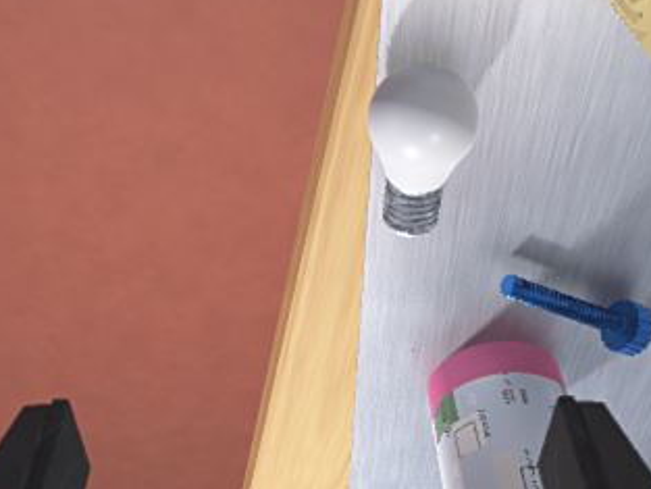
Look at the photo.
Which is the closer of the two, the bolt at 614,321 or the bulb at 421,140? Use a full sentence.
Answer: Checking the bolt at 614,321 against the bulb at 421,140, the one with less depth is the bulb.
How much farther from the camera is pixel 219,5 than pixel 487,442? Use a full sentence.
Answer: With pixel 487,442 set to zero depth, pixel 219,5 sits at 77.5 centimeters.
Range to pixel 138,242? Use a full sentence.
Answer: Relative to the camera, pixel 138,242 sits at a depth of 133.1 centimeters.
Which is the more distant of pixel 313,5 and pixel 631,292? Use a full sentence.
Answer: Of pixel 313,5 and pixel 631,292, the one farther from the camera is pixel 313,5.
